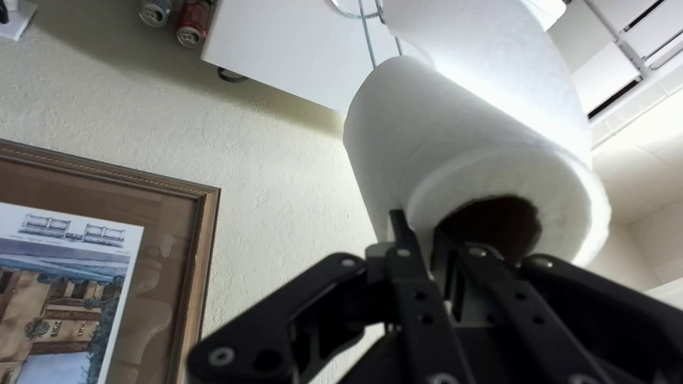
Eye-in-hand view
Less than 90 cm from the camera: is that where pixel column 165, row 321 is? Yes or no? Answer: Yes.
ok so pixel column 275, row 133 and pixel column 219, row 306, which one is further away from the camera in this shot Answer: Pixel column 275, row 133.
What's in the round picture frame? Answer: The frame is rectangular, not round; it holds a picture of a building.
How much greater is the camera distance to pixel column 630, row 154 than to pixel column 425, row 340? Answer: 115.8 cm.
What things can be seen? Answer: A white paper roll, a black gripper, a framed picture of a building, two drink cans and a white cabinet or shelf are in view.
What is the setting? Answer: It is an indoor room with a pale textured wall and a white ceiling.
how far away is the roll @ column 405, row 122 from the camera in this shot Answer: 17.6 cm.
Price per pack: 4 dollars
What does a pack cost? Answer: 4 dollars
